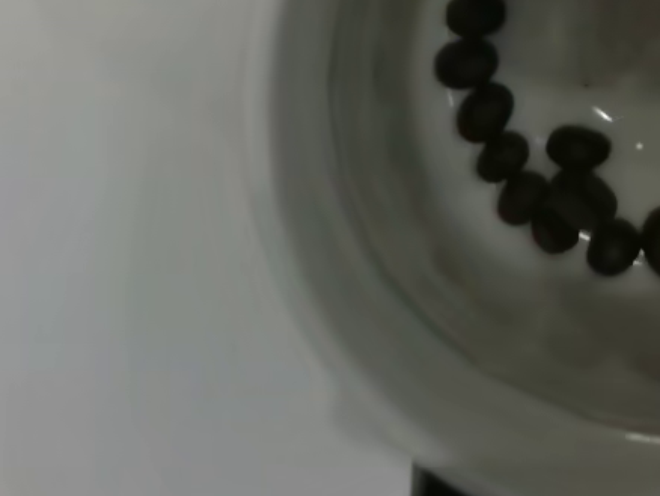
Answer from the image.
> quick check: pixel (499, 172) or pixel (115, 174) closer to cam?
pixel (499, 172)
> Pixel (107, 248) is how far from the camera (m)? Roughly is fine. Just the number.
0.21
> Work out how far pixel (145, 222) is from the camera's viewpoint. Give it in m. Roughly is fine. Just the number.
0.20
